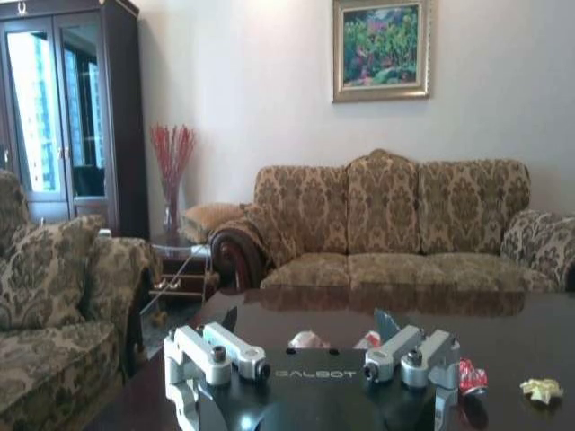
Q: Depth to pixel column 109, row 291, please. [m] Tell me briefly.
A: The distance between the lens and pixel column 109, row 291 is 1.256 meters.
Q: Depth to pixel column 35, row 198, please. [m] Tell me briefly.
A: The distance between the lens and pixel column 35, row 198 is 2.477 meters.
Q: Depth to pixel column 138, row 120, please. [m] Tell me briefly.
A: The distance between the lens and pixel column 138, row 120 is 2.662 meters.
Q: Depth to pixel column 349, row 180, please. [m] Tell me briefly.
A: The distance between the lens and pixel column 349, row 180 is 2.260 meters.
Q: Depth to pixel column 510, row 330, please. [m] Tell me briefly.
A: The distance between the lens and pixel column 510, row 330 is 0.893 meters.
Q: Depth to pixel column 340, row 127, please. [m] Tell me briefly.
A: The distance between the lens and pixel column 340, row 127 is 2.491 meters.
